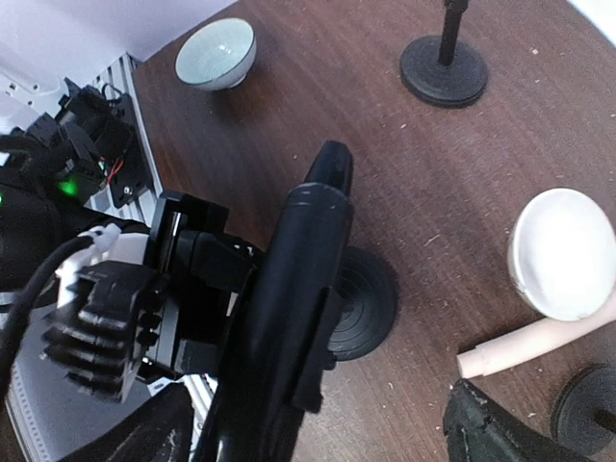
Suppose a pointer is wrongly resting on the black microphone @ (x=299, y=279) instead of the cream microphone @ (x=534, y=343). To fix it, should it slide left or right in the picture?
right
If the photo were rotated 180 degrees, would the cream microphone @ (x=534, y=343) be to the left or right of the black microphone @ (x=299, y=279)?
left
